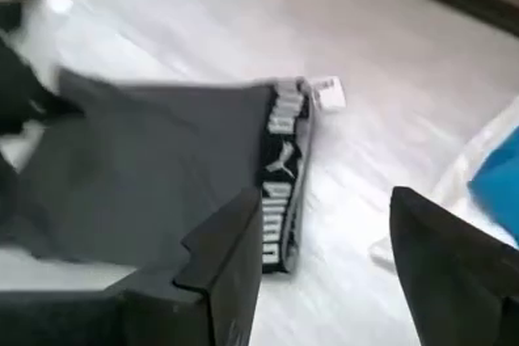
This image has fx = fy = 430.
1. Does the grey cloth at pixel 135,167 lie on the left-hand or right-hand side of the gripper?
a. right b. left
b
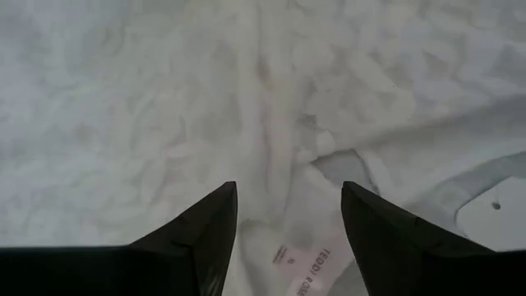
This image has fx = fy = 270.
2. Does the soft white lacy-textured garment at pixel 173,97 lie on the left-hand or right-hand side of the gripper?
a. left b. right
a
